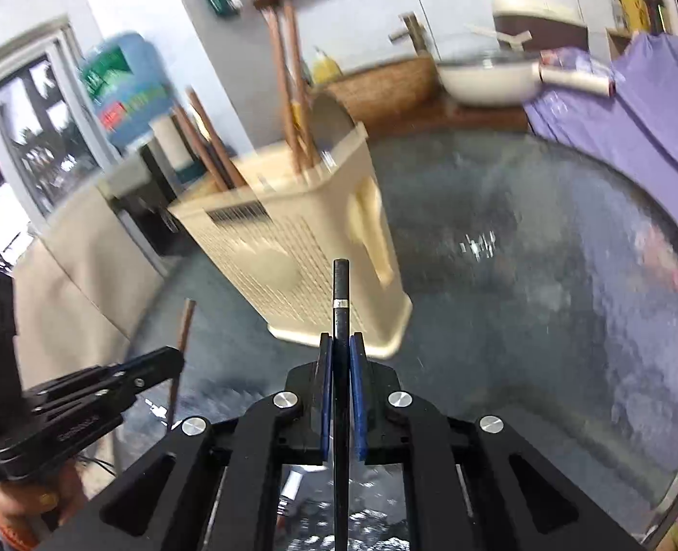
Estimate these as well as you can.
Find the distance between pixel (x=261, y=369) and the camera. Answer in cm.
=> Somewhere near 26.8cm.
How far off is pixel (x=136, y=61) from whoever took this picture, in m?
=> Depth: 0.590m.
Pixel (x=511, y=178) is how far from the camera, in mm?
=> Pixel (x=511, y=178) sits about 342mm away.
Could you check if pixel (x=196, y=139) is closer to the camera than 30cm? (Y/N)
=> Y
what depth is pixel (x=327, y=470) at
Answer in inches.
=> The depth is 6.9in.
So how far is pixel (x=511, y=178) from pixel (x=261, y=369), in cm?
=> approx 38.7cm
